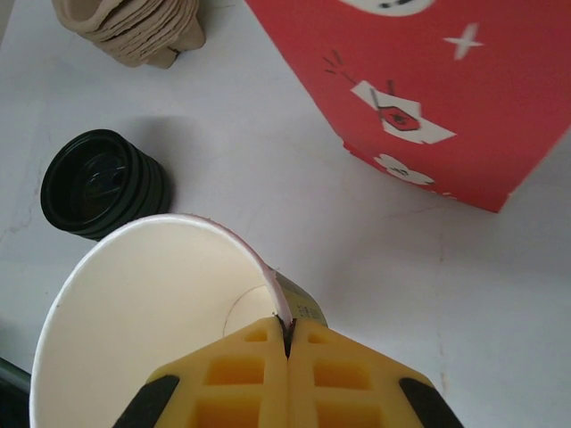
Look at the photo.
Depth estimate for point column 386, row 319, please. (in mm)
I'd say 232 millimetres.
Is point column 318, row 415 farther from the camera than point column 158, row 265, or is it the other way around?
I'd go with point column 158, row 265.
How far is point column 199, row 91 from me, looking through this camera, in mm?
Depth: 344 millimetres.
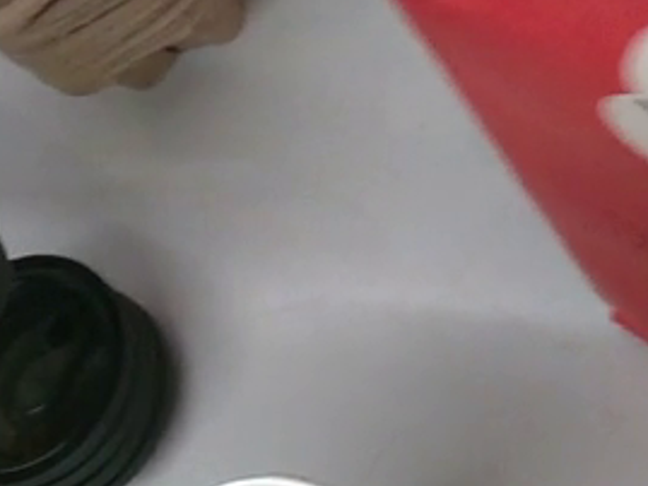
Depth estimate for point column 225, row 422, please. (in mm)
I'd say 352 millimetres.
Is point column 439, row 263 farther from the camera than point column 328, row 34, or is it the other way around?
I'd go with point column 328, row 34.
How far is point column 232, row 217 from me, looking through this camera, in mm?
Depth: 381 millimetres.
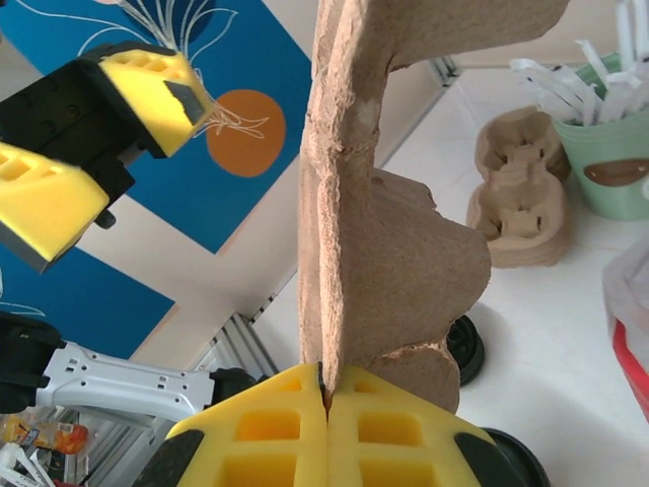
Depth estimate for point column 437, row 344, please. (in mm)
I'd say 113 millimetres.
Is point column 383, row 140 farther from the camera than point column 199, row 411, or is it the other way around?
I'd go with point column 383, row 140.
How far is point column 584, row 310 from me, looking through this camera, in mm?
Depth: 439 millimetres.
